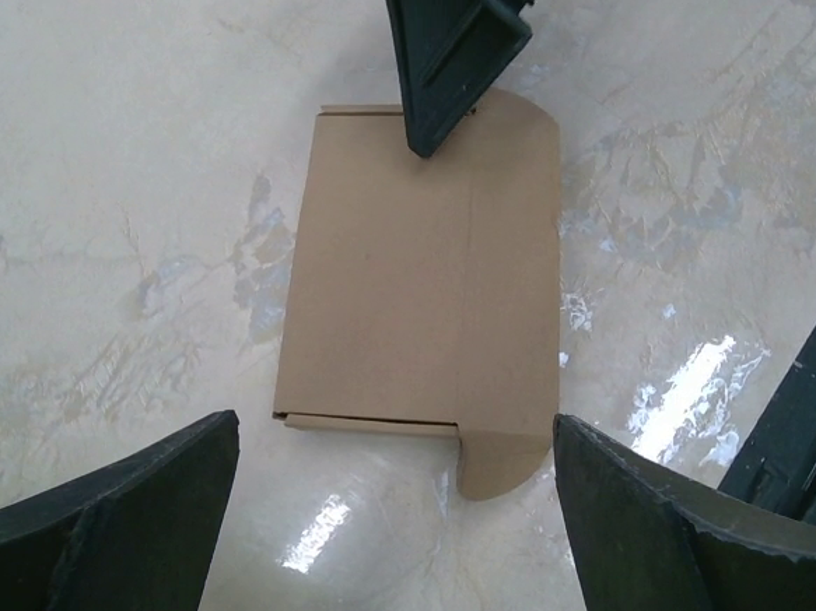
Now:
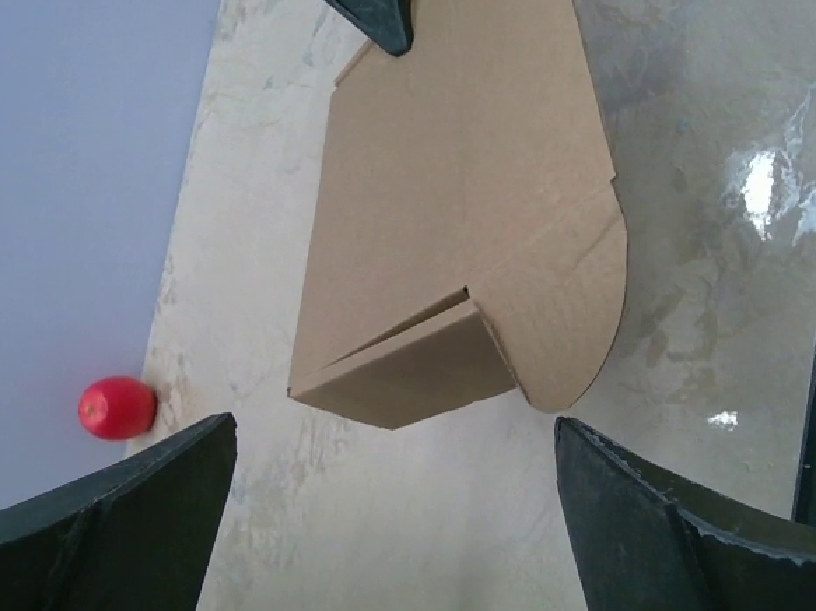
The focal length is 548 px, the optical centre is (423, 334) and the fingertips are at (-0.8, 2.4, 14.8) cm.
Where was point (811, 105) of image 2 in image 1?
[758, 365]
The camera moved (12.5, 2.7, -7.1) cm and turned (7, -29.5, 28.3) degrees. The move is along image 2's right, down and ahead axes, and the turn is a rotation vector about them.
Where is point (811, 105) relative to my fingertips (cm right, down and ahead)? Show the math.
In image 1: (758, 365)
Lens distortion: small
Without the rotation = (758, 365) rotated by (-7, 29.5, -28.3) degrees = (1351, 94)
Disparity in x = 1351 - 811 = 540 px
Pixels from centre = 1351 - 423 = 928 px
Depth = (focal length × move right - pixels from centre × move ahead) / disparity = (548 × 12.5 - 928 × (-7.1)) / 540 = (6850 - (-6588.8)) / 540 = 13438.8 / 540 = 24.9 cm
Right of the camera ≈ 17.9 cm
Down from the camera ≈ -10.5 cm
Offset = (right, down, depth) - fingertips = (17.9, -10.5, 24.9) - (-0.8, 2.4, 14.8) = (18.7, -12.9, 10.1) cm
Between the fingers? no
